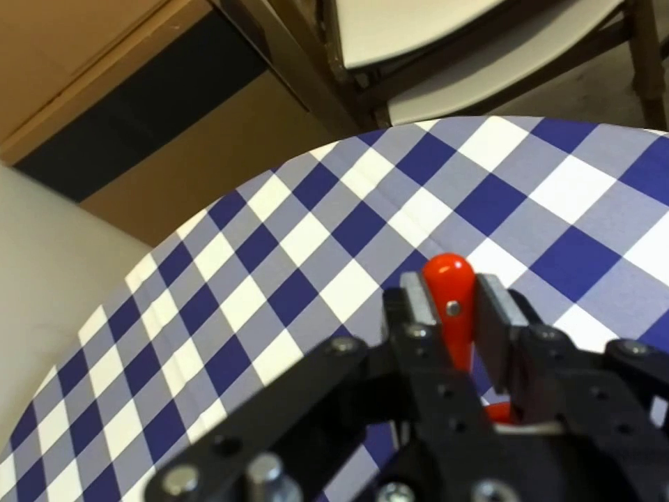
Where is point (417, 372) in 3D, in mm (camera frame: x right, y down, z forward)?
(17, 25, 105)

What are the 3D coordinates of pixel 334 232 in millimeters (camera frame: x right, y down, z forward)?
(1, -17, 471)

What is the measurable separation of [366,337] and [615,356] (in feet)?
0.958

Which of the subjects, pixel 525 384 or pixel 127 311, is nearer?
pixel 525 384

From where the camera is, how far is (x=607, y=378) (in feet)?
0.329

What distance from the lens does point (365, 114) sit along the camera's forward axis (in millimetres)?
955

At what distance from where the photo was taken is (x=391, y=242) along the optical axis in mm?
429

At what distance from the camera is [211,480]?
0.082 metres

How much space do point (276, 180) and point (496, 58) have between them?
532 millimetres

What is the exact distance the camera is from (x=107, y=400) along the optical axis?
1.781 feet

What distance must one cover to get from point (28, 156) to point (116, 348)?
65.4cm

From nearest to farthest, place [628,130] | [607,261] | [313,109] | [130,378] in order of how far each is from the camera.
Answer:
[607,261], [628,130], [130,378], [313,109]

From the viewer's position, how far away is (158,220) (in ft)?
4.076

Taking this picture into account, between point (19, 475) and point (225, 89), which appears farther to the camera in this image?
point (225, 89)

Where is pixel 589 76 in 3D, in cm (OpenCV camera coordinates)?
(63.1, -43.2, 124.0)

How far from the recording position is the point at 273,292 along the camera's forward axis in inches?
18.85

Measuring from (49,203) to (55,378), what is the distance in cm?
61.5

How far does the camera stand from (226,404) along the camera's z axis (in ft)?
1.479

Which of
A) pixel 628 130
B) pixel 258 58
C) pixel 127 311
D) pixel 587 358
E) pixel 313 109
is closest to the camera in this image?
pixel 587 358

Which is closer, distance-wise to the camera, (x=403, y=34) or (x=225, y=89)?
(x=403, y=34)

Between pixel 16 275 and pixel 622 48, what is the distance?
4.610 ft

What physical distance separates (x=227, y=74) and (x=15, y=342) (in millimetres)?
594

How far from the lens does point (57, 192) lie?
1.120 meters
